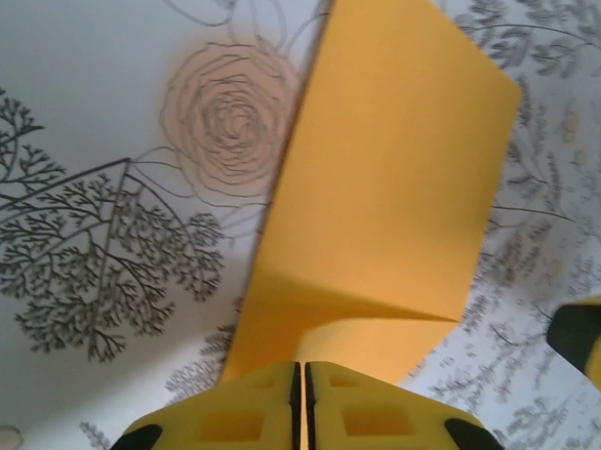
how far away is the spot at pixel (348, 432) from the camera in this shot ~7 cm.
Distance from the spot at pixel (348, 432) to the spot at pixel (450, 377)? ~11 cm.
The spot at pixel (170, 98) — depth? ~9 cm.
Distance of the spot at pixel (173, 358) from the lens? ~10 cm.
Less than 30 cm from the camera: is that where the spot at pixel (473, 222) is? Yes.
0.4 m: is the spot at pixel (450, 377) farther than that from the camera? No.
